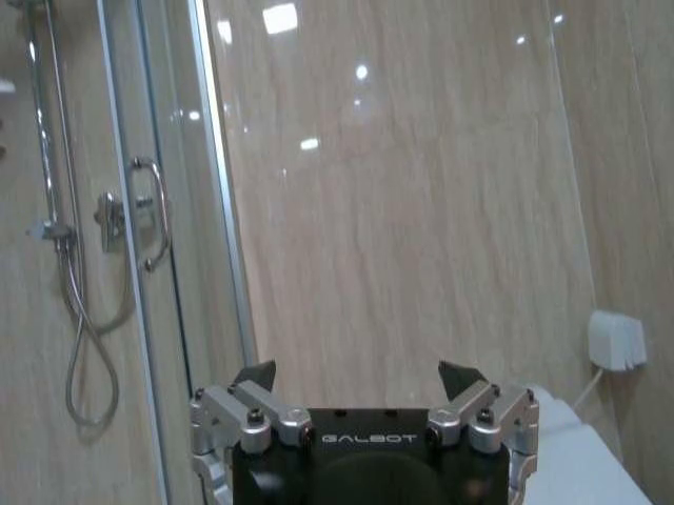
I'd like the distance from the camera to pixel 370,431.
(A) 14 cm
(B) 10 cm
A
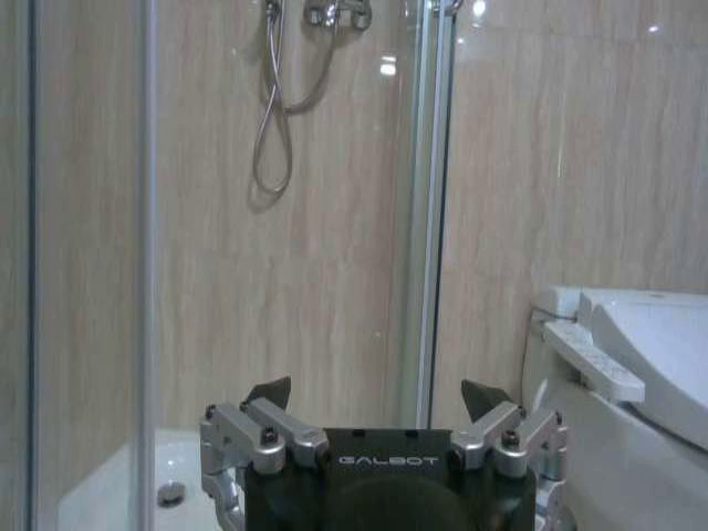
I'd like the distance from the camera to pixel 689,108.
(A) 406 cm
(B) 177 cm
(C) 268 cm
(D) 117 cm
D
